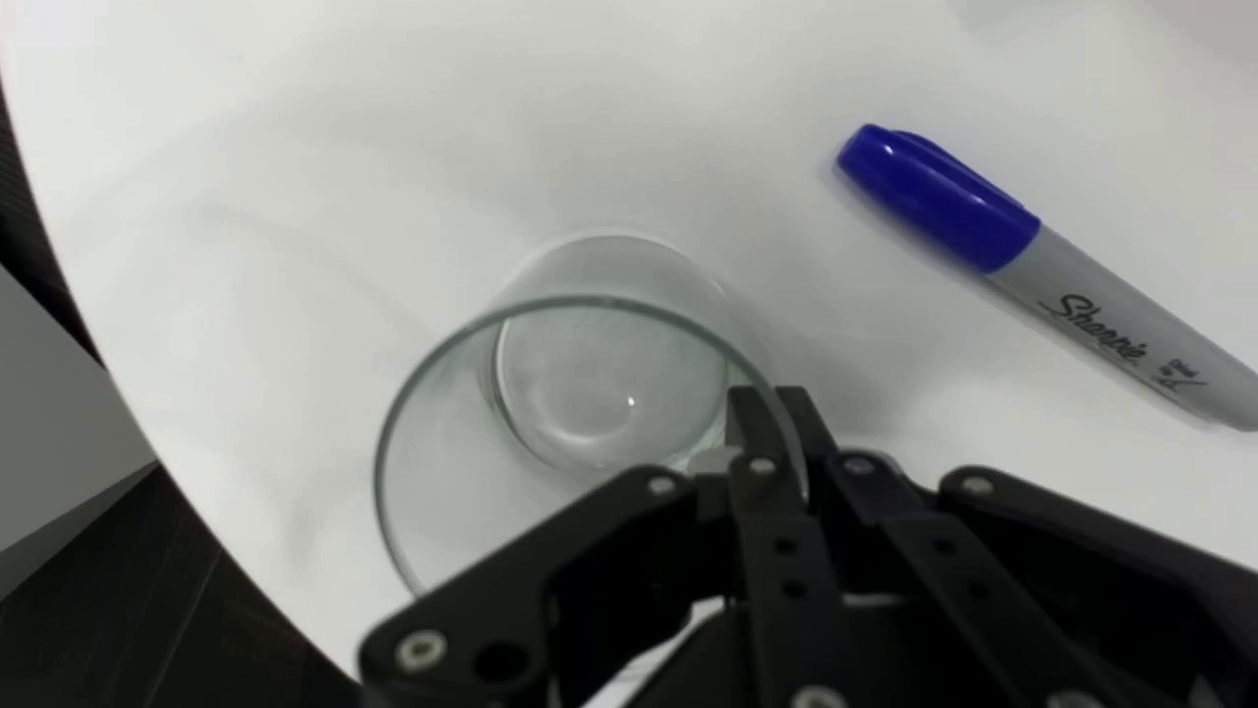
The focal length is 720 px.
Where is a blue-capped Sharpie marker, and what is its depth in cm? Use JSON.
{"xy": [915, 178], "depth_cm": 18.7}
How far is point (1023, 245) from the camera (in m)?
0.186
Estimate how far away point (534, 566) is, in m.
0.100
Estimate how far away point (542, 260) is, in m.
0.215
